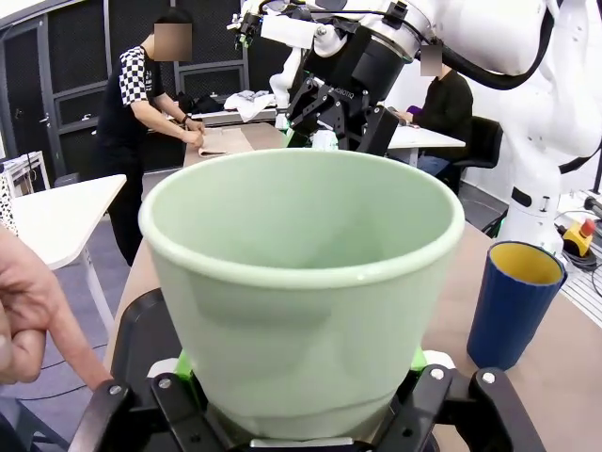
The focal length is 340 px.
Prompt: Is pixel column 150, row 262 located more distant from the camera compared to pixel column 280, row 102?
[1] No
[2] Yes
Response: 1

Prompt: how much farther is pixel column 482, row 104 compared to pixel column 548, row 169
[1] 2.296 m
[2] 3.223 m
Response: 1

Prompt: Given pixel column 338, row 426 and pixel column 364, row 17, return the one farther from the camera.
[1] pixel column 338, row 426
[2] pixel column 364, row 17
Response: 2

